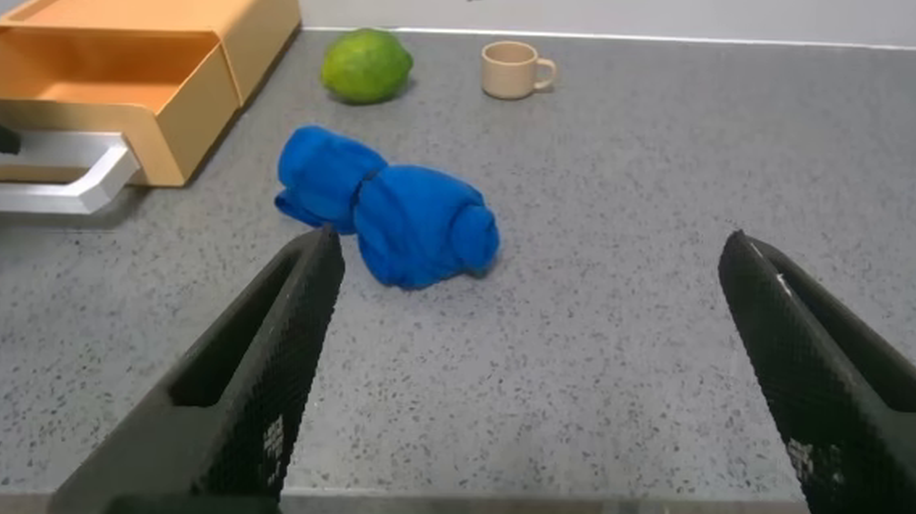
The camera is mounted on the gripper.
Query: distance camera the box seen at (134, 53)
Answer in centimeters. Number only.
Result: 46.7
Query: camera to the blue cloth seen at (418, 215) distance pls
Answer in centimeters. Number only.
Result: 32.1
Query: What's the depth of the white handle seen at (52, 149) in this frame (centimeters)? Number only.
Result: 37.6
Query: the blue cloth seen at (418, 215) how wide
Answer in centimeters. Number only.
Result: 6.7
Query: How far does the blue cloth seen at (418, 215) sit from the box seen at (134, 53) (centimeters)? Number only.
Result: 35.3
